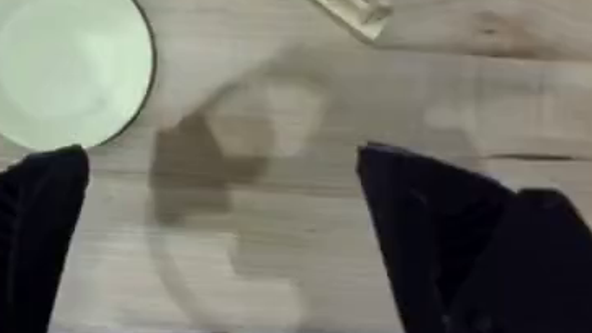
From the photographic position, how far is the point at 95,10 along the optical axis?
33.9 centimetres

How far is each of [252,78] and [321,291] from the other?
0.446ft

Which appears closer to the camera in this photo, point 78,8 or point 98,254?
point 78,8

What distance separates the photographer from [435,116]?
368mm

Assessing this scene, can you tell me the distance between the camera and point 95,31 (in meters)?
0.341

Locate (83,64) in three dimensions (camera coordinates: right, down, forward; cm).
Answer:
(-12.8, -6.2, 34.3)

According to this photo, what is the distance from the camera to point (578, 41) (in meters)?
0.370

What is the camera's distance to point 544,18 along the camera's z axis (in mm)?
367

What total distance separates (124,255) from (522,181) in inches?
9.61

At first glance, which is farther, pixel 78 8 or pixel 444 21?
pixel 444 21

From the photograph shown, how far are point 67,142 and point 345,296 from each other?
193mm

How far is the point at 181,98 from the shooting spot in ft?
1.166

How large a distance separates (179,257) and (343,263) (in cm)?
10.0

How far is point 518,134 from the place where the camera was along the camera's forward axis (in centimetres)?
37.3

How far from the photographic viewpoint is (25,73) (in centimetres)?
34.2

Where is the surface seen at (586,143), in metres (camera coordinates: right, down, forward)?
(0.169, -0.015, 0.376)

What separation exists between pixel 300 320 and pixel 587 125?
0.206 metres

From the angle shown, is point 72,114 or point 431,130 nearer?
point 72,114

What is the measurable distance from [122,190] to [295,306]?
12.7 cm

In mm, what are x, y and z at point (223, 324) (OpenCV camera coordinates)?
(-45, 97, 371)

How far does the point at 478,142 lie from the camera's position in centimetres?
37.1
